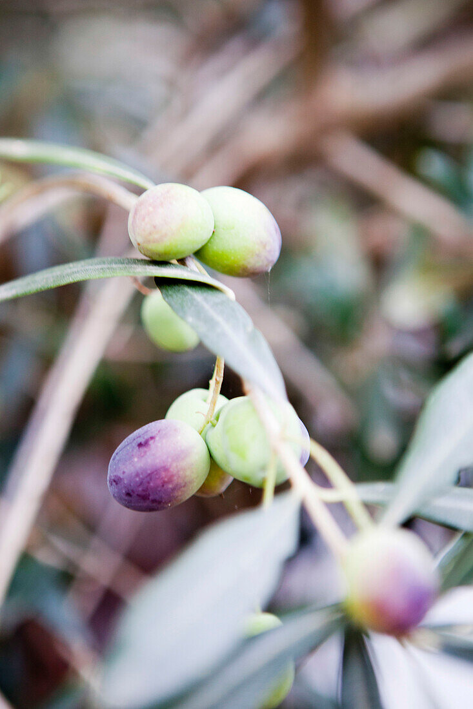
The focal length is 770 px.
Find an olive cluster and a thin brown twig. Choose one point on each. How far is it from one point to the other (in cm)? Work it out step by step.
Olive cluster: at (199, 452), depth ≈ 15.4 cm
Thin brown twig: at (214, 389), depth ≈ 15.9 cm
Offset across the image ≈ 1.3 cm
Depth offset = 15.9 − 15.4 = 0.5 cm
Distance = √(offset across the image² + depth offset²) = √(1.3² + 0.5²) = 1.4 cm
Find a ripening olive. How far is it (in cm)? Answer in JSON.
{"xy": [388, 581], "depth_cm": 12.1}
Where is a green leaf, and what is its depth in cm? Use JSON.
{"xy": [226, 332], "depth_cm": 14.6}
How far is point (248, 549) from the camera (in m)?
0.127
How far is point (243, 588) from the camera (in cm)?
12.3
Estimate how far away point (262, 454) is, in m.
0.141
